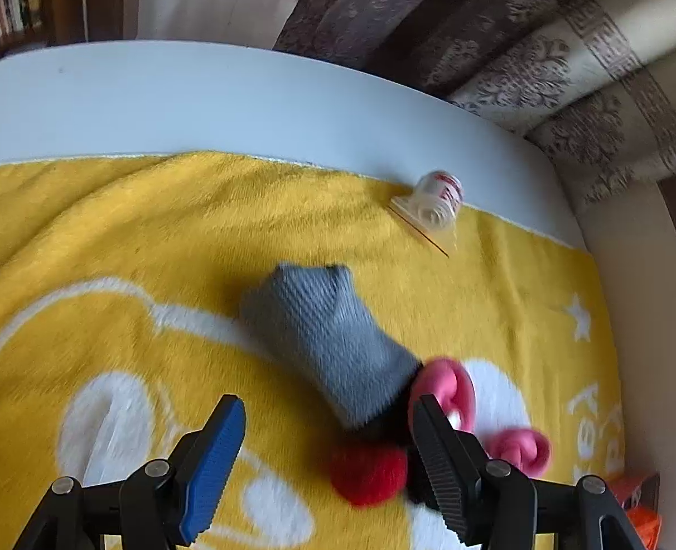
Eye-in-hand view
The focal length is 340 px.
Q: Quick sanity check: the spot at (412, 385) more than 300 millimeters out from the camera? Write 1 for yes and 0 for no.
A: 0
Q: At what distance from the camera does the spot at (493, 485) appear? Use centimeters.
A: 6.4 centimeters, roughly.
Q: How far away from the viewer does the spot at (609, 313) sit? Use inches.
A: That's 14.3 inches.
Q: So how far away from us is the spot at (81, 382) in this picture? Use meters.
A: 0.134 meters.
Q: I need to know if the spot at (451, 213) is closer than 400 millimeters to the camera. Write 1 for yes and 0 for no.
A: 1
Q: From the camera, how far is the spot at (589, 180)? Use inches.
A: The depth is 14.4 inches.
